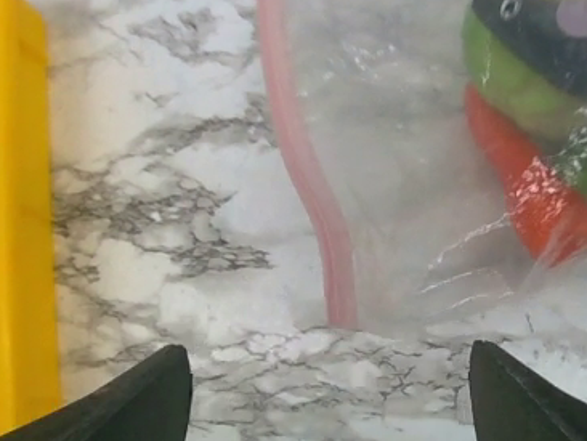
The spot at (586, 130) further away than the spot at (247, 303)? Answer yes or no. No.
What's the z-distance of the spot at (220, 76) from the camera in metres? 0.454
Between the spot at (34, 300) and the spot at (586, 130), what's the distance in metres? 0.334
